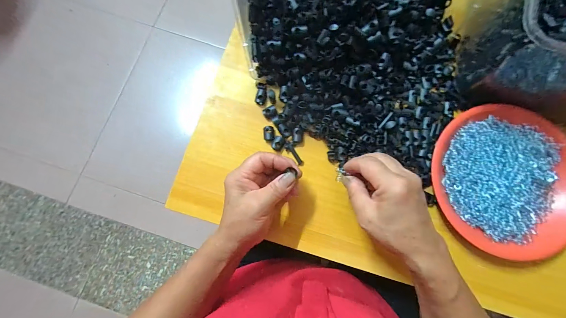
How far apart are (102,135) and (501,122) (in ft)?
3.53

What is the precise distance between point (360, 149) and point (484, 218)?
0.566ft

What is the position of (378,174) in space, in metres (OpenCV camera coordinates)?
(0.092, 0.015, 0.236)

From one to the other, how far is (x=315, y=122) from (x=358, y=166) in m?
0.11

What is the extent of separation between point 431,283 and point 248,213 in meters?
0.18

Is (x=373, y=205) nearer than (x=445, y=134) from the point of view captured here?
Yes

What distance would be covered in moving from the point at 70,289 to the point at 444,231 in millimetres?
1040

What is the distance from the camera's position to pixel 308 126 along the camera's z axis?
1.110 feet

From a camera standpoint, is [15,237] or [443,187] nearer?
[443,187]

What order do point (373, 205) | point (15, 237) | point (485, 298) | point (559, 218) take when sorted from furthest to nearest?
1. point (15, 237)
2. point (485, 298)
3. point (559, 218)
4. point (373, 205)

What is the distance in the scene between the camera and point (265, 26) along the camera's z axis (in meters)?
0.32

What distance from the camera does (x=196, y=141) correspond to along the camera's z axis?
340 millimetres

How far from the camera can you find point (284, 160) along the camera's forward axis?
282 mm

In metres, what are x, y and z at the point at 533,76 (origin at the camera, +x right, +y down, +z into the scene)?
(0.301, -0.100, 0.294)

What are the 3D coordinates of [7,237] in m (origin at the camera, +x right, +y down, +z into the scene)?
(-0.889, 0.253, 0.789)

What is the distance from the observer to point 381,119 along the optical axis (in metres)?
0.33

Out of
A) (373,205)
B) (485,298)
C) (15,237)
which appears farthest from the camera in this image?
(15,237)

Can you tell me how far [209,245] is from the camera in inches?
10.49

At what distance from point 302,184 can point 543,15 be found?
0.35 meters

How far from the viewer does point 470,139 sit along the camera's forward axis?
32.0cm

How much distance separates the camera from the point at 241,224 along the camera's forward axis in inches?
9.95

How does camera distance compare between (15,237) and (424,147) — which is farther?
(15,237)

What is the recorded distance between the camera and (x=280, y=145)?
335mm
